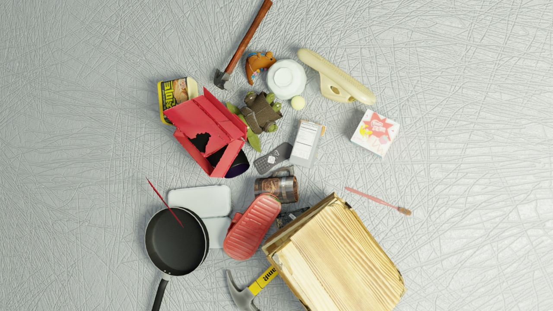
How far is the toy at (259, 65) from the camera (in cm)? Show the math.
Opposite edges: (247, 78), (272, 52)
Real span across the line of sight: about 10.6 cm
Span in the image = sqrt((272 - 247)^2 + (78 - 52)^2) = 36 px
Focal length: about 400 px
Distance from the camera = focal length * real span / span in the image = 400 * 10.6 / 36 = 117.8 cm
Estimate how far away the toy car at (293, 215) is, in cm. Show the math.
Opposite edges: (276, 229), (309, 207)
Real span across the line of sight: about 11.0 cm
Span in the image = sqrt((309 - 276)^2 + (229 - 207)^2) = 40 px
Distance from the camera = focal length * real span / span in the image = 400 * 11.0 / 40 = 110.0 cm
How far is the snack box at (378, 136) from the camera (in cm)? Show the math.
Opposite edges: (358, 124), (392, 142)
Real span across the line of sight: about 10.1 cm
Span in the image = sqrt((392 - 358)^2 + (142 - 124)^2) = 38 px
Distance from the camera = focal length * real span / span in the image = 400 * 10.1 / 38 = 106.3 cm
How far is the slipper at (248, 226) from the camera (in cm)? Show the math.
Opposite edges: (268, 193), (230, 257)
Real span across the line of sight: about 20.8 cm
Span in the image = sqrt((268 - 230)^2 + (257 - 193)^2) = 74 px
Distance from the camera = focal length * real span / span in the image = 400 * 20.8 / 74 = 112.4 cm
